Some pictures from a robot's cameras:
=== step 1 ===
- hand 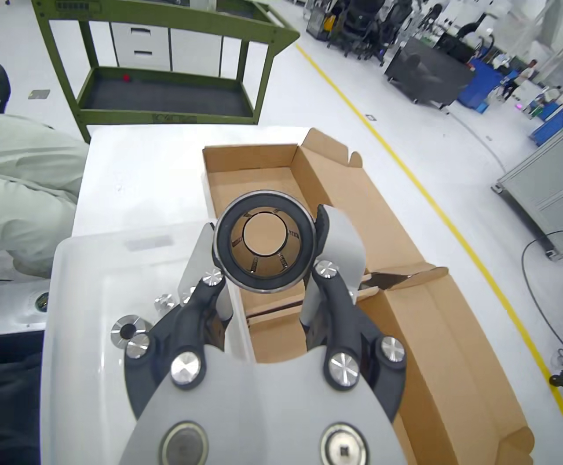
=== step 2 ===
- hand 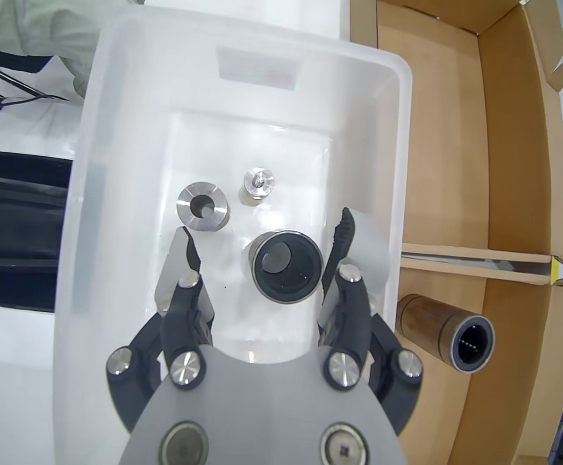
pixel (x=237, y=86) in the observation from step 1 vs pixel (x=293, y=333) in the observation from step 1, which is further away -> pixel (x=237, y=86) in the observation from step 1
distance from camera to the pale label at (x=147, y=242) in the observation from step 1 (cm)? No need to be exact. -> about 29 centimetres
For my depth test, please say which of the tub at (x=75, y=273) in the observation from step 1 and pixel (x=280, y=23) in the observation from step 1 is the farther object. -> pixel (x=280, y=23) in the observation from step 1
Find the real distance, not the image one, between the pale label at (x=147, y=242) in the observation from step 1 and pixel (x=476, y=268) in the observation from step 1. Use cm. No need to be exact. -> about 194 centimetres
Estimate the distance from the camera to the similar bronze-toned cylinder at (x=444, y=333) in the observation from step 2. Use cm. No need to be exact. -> about 17 centimetres
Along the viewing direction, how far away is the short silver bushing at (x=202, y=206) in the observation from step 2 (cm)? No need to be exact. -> about 17 centimetres
